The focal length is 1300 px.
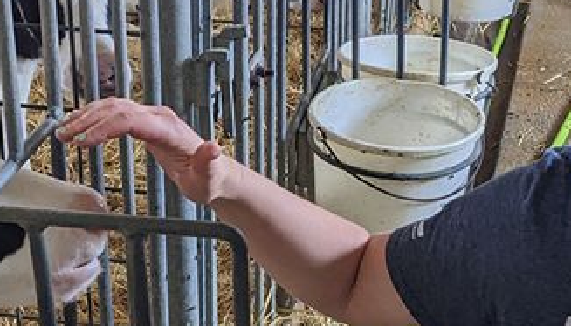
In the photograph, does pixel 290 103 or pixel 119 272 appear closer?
pixel 119 272

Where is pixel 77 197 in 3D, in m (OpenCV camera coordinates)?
(-0.31, 0.05, 1.94)

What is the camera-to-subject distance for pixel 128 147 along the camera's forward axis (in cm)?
220

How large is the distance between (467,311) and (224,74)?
728 millimetres

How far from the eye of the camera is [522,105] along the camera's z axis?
4.92 m

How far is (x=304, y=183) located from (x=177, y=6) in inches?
56.0

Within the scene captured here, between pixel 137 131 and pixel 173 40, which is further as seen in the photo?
pixel 173 40

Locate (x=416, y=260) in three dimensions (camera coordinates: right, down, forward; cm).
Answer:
(17, 13, 167)

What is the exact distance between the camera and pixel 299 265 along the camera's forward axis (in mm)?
1760

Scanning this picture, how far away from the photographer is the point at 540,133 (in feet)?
15.2

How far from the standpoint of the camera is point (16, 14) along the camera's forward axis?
12.0ft

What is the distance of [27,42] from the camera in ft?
11.7

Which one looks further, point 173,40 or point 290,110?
point 290,110

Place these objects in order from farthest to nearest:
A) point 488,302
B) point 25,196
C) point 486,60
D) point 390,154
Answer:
point 486,60, point 390,154, point 25,196, point 488,302

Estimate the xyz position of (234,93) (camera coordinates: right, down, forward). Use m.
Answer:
(-0.10, -0.14, 2.58)

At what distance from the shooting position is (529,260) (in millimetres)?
1547

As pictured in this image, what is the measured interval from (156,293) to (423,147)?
120 cm

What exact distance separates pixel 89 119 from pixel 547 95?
3596 millimetres

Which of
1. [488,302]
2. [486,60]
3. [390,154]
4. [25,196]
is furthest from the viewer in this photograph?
[486,60]

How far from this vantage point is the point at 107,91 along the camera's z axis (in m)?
3.78

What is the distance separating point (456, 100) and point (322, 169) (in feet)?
1.53

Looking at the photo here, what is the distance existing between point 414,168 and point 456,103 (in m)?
0.43

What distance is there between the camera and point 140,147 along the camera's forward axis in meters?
4.34
